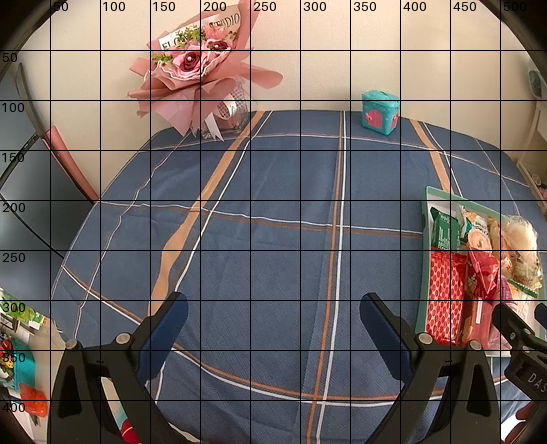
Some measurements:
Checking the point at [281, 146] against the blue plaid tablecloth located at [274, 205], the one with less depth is the blue plaid tablecloth located at [274, 205].
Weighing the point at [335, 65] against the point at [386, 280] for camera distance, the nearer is the point at [386, 280].
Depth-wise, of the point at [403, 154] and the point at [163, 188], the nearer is the point at [403, 154].
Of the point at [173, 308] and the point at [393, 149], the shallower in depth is the point at [173, 308].
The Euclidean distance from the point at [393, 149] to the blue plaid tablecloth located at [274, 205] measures 276 mm.
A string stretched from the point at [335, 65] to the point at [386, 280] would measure 503 mm.
